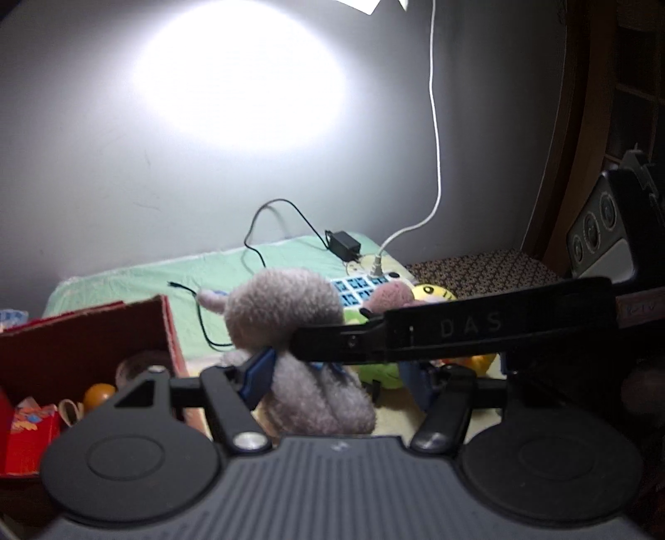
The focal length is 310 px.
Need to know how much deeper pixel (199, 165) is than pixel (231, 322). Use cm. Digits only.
38.1
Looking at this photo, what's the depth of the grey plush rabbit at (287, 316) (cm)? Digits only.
15.3
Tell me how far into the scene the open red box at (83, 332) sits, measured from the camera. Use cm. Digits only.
25.1
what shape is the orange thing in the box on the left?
round, like a ball
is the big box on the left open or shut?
open
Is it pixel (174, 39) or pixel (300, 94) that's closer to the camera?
pixel (174, 39)
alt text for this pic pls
A robot gripper reaches toward a fuzzy grey plush toy on a table, with other toys behind it and a box of items on the left.
